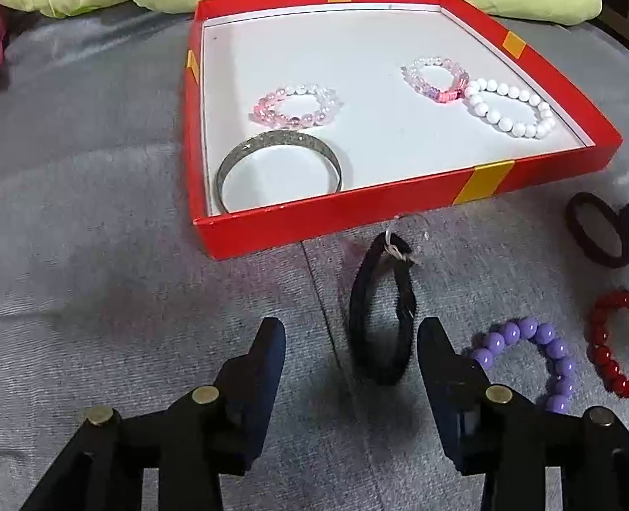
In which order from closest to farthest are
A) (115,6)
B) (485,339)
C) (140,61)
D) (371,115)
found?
(485,339) → (371,115) → (140,61) → (115,6)

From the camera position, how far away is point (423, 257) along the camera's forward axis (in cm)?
15.8

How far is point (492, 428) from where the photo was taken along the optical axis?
0.07 metres

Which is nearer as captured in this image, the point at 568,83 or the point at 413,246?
the point at 413,246

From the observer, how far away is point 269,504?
10.8 centimetres

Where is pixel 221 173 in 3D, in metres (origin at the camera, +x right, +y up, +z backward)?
(-0.048, 0.041, -0.177)

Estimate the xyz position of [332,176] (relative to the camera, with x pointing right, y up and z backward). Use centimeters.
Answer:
(0.9, 4.0, -17.9)

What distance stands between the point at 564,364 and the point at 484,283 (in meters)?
0.05

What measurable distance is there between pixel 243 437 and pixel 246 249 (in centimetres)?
9.6

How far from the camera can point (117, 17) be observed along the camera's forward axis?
304 mm

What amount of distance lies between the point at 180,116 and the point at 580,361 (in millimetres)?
273

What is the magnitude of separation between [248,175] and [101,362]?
117mm

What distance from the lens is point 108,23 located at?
306mm

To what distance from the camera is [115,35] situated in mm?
317

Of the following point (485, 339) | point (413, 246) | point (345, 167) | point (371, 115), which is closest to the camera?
point (485, 339)

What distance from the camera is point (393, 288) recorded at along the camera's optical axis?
149 millimetres

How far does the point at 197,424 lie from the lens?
2.80 inches

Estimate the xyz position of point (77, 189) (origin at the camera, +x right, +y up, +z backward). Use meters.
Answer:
(-0.148, 0.038, -0.184)

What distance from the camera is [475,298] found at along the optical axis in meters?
0.15

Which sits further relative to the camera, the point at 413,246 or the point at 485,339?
the point at 413,246

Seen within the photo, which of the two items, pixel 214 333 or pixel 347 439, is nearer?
pixel 347 439

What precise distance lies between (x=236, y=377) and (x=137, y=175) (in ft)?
0.50

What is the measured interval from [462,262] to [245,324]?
0.10 meters
